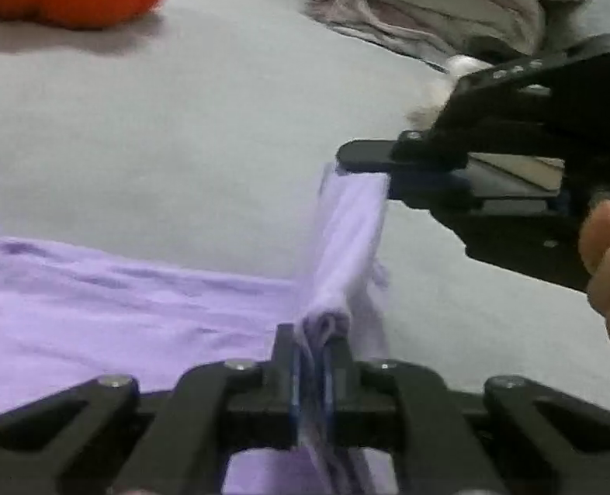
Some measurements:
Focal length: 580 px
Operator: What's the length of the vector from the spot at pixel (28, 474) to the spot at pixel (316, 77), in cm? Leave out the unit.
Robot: 73.3
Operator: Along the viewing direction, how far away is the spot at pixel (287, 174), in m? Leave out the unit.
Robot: 0.471
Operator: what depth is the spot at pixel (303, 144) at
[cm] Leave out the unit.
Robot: 54.2
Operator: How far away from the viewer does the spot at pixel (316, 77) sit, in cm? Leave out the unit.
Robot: 74.9
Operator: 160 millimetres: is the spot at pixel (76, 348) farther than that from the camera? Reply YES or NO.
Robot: YES
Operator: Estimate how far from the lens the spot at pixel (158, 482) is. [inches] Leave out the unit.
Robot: 2.5
